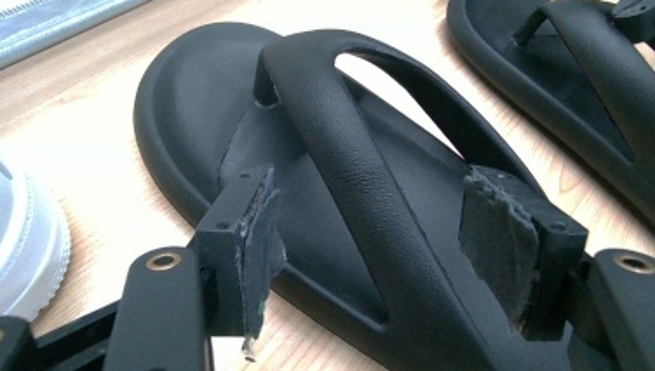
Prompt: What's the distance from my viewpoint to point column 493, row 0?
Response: The camera is 27.4 cm from point column 493, row 0.

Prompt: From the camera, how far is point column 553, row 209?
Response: Depth: 7.9 cm.

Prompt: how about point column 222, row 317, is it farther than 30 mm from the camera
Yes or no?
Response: Yes

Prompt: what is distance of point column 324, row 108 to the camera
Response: Its depth is about 14.3 cm.

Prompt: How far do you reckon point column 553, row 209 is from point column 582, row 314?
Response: Just about 2.2 cm.

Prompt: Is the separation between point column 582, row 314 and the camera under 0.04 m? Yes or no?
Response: No

